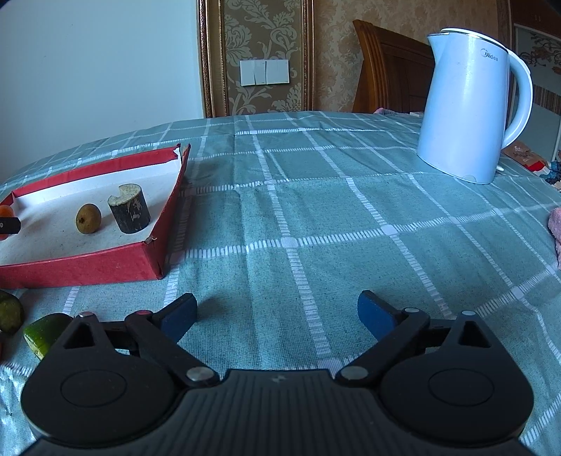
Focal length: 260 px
1. Estimate the distance between the camera and the desk seen at (x=315, y=209). No need to be exact.
0.24m
2. Estimate the distance between the camera and the white kettle seen at (x=466, y=105). No need to be exact.
0.26m
3. Estimate the distance between the camera and the spot at pixel (x=181, y=59). No need to be exact.
0.68m
4. Estimate the distance between the camera and the spot at pixel (x=323, y=347). No need to be exact.
0.13m
